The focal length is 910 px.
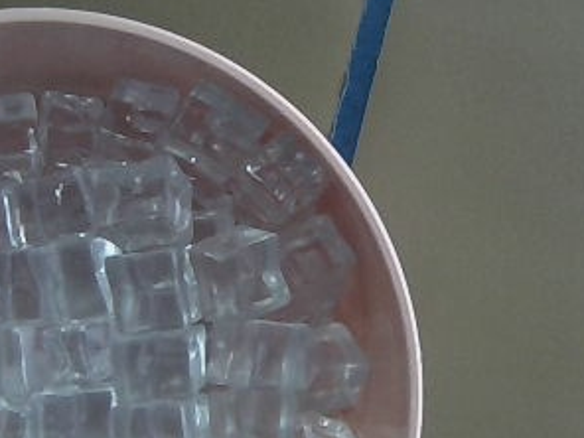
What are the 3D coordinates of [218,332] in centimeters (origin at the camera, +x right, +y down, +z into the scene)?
(-2.2, 3.4, 28.3)

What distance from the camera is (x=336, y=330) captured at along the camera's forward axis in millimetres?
294

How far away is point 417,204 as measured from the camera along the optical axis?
0.331 m

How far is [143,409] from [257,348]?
39 mm

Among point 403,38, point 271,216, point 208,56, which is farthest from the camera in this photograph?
point 403,38

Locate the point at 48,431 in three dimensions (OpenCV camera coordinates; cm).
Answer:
(-7.3, 6.4, 28.8)

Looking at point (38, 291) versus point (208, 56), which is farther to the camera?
point (38, 291)

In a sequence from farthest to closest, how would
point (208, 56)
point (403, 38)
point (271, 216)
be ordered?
point (403, 38) > point (271, 216) > point (208, 56)

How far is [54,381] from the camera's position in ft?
0.944

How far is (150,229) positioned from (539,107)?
14.5 cm

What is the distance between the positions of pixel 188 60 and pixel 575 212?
0.512 ft

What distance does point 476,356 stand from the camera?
1.086 feet

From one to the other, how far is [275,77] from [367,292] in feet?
0.310

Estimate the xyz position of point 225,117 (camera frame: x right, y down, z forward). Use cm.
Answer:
(-1.9, -3.0, 27.0)

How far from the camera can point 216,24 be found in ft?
1.103

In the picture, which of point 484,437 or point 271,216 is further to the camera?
point 484,437

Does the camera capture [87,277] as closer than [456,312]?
Yes

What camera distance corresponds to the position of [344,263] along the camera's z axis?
28.8 cm

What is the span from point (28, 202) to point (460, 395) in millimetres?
164

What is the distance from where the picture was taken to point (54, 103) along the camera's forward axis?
0.971ft

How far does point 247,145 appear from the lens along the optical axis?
0.271 meters

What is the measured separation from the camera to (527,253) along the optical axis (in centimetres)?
32.7

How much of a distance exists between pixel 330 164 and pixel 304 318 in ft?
0.228
